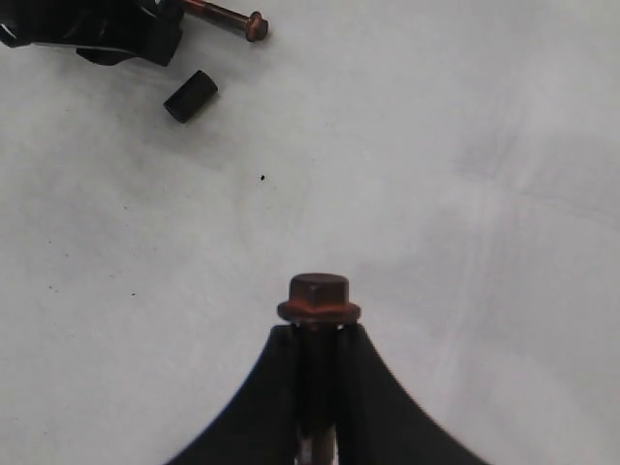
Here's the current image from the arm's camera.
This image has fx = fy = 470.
What's the z-distance of the spot at pixel (401, 406) from the camera (cm)?
Answer:
Estimated at 8.1 cm.
What distance separates the spot at pixel (69, 237) from the camera (cm)?
Answer:
I'd say 30.8 cm.
Is it the spot at pixel (108, 398) or the spot at pixel (479, 31) that's farther from the camera?
Answer:
It would be the spot at pixel (479, 31).
Depth to the spot at pixel (260, 325), please. Answer in cm.
Answer:
29.7 cm or so.
Give me the depth of the spot at pixel (417, 55). Answer in cm.
Answer:
Maybe 33.7 cm.
What's the spatial distance between the spot at pixel (401, 406) and the spot at pixel (69, 237) (cm)?
Answer:
Roughly 28.6 cm.
